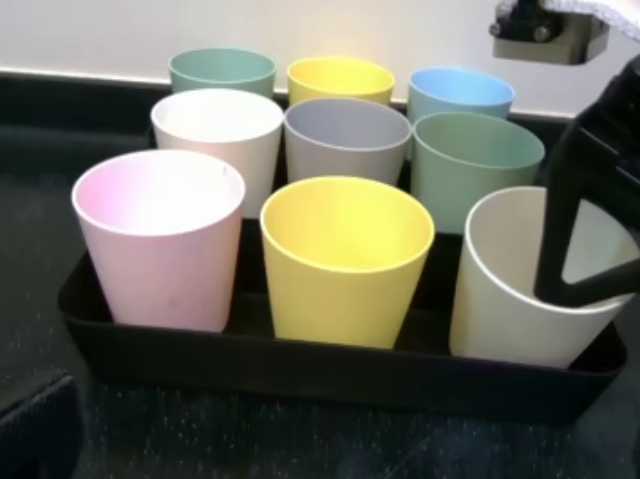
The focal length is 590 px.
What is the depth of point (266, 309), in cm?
33.4
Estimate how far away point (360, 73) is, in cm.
42.8
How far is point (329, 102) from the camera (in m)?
0.36
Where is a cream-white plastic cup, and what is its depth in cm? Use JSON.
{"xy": [508, 306], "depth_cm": 25.3}
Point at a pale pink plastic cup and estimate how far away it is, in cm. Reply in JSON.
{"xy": [160, 239], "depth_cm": 24.1}
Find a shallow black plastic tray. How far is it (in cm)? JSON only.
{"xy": [304, 371], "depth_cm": 27.2}
